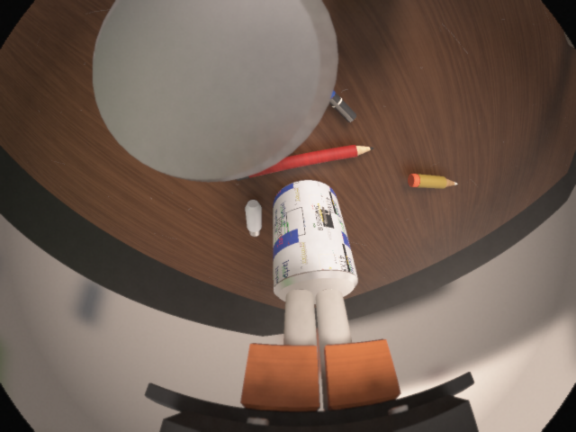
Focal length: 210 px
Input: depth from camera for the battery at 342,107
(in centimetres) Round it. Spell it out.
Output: fifteen centimetres
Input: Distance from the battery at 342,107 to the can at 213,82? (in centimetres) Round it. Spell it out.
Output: fifteen centimetres
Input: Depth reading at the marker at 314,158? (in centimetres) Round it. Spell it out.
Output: eighteen centimetres
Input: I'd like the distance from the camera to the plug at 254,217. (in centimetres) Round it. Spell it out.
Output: twenty-three centimetres
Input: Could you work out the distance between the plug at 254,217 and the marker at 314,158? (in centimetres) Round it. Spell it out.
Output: nine centimetres
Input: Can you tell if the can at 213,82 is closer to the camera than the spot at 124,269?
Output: yes
